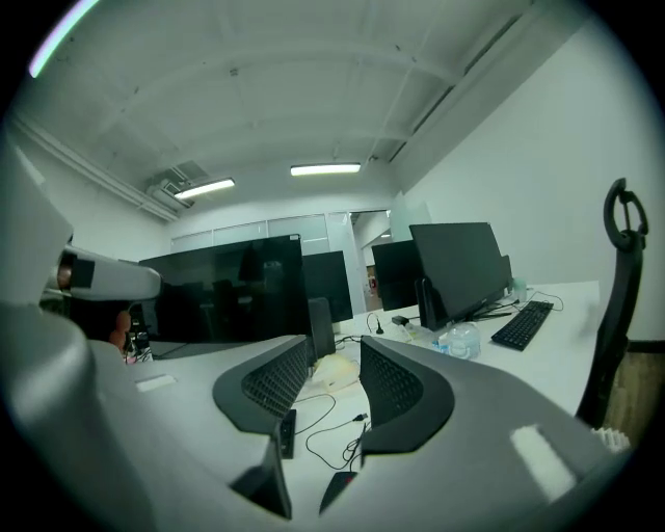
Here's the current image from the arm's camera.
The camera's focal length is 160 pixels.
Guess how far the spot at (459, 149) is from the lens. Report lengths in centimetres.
The depth is 147.5 centimetres.
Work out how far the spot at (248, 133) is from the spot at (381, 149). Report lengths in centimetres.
Approximately 261.6 centimetres.
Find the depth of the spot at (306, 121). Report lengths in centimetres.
It's 205.8 centimetres away.
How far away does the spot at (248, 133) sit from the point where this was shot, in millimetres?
About 1936 millimetres from the camera.
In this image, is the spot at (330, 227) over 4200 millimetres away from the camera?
No.
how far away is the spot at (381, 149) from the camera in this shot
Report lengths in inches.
About 113.5 inches.
